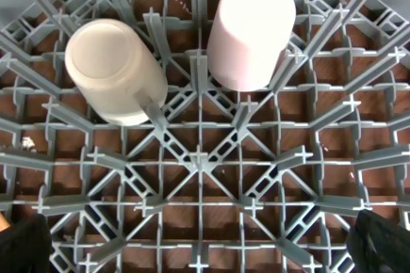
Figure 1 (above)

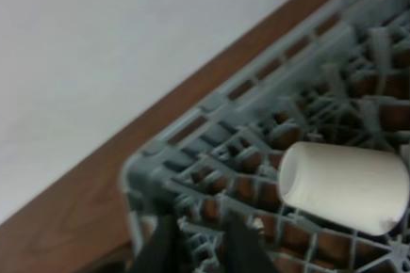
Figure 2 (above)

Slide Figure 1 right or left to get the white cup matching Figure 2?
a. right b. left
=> a.
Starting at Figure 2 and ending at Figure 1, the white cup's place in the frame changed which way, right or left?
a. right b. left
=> b.
